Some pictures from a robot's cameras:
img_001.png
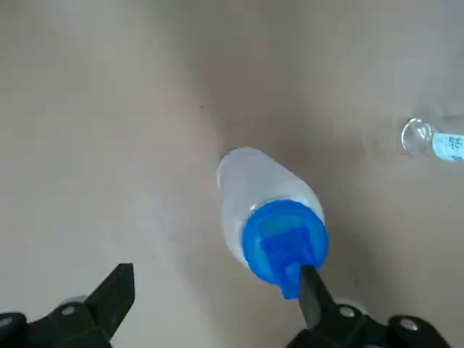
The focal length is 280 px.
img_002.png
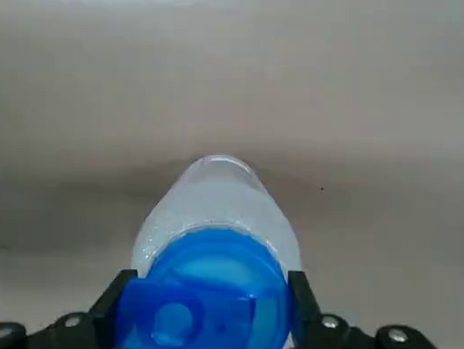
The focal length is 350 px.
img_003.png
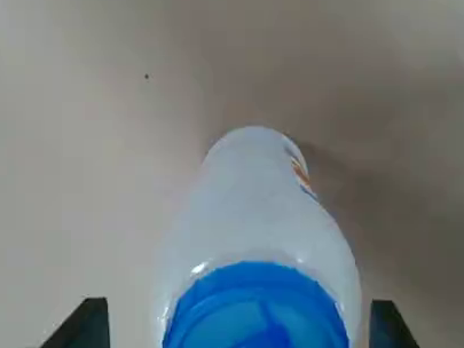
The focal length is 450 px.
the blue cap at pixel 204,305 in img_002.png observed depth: 128 mm
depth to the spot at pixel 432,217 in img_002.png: 396 mm
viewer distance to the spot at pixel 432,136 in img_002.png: 368 mm
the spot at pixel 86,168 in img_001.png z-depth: 417 mm
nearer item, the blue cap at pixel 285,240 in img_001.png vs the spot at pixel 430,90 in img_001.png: the blue cap at pixel 285,240 in img_001.png
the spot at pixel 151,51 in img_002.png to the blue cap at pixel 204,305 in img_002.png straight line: 291 mm
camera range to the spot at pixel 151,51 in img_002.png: 351 mm
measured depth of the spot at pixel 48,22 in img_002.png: 345 mm
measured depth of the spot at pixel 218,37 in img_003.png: 352 mm
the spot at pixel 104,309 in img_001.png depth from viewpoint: 110 mm
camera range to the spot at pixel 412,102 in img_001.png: 437 mm
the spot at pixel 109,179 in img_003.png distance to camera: 386 mm
